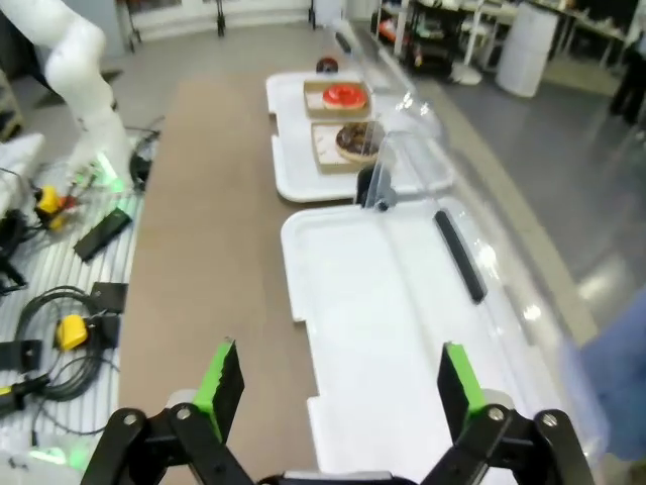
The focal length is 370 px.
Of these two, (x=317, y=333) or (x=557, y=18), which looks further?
(x=557, y=18)

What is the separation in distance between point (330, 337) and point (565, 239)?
1.79 m

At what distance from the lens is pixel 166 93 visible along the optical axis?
2518 millimetres

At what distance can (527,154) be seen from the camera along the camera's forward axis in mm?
2155

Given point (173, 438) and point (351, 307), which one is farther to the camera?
point (351, 307)

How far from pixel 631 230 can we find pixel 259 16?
4.04 m

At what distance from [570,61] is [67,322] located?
5.57 metres

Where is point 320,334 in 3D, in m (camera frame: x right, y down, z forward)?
(-0.005, 0.105, 0.453)

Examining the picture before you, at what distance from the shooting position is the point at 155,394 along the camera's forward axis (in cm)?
39.6

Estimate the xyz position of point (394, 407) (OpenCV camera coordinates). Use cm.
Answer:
(8.2, 18.2, 39.4)

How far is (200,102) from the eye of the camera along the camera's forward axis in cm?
80.8

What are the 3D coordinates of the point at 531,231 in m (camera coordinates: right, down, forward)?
(1.100, -0.104, 1.724)

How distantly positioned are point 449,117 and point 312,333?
7.780ft

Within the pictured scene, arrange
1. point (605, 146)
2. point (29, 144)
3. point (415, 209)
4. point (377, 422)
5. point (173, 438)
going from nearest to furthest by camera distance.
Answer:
point (173, 438)
point (377, 422)
point (415, 209)
point (29, 144)
point (605, 146)

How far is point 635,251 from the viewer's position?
1.64 metres

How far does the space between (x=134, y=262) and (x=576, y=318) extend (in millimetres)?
1741

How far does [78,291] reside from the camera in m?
0.61

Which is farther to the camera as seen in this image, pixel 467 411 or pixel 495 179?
pixel 495 179

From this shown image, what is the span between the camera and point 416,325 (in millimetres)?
462

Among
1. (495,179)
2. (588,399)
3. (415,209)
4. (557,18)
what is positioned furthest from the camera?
(557,18)

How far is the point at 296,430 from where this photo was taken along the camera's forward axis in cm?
38.2

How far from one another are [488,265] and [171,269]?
0.43 metres

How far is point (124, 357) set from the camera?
16.63 inches
